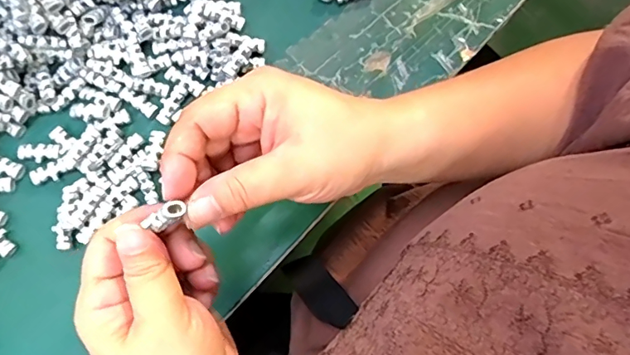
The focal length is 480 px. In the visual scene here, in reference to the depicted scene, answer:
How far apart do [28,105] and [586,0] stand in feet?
3.904

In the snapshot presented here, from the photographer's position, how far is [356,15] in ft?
1.216

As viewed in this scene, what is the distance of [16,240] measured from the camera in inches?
13.30

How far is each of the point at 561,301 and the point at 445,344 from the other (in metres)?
0.052

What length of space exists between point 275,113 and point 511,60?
163 millimetres

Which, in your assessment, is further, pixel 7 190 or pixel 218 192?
pixel 7 190

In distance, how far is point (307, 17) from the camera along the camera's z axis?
37.1 centimetres

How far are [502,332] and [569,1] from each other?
115.6 centimetres

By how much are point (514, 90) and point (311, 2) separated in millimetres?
172

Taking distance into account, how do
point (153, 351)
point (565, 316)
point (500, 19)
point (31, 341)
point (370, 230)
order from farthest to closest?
point (370, 230) > point (500, 19) > point (31, 341) > point (153, 351) > point (565, 316)

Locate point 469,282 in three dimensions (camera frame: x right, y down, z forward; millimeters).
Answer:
(69, 47, 216)

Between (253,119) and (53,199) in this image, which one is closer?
(253,119)

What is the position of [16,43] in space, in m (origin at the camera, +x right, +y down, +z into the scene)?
(-0.205, -0.092, 0.331)

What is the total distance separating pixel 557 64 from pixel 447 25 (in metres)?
0.103

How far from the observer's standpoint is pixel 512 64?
29.5cm

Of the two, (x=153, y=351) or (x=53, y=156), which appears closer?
(x=153, y=351)

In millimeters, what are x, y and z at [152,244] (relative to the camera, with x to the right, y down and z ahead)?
(-76, 31, 225)

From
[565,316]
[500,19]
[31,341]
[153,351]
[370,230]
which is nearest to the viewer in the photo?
[565,316]

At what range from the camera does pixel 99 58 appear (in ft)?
1.152

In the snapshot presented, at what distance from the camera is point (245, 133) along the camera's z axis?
0.232 m

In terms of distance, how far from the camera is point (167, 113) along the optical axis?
0.351 m

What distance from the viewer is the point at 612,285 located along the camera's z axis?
0.586 feet

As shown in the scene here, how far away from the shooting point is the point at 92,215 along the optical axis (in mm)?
326
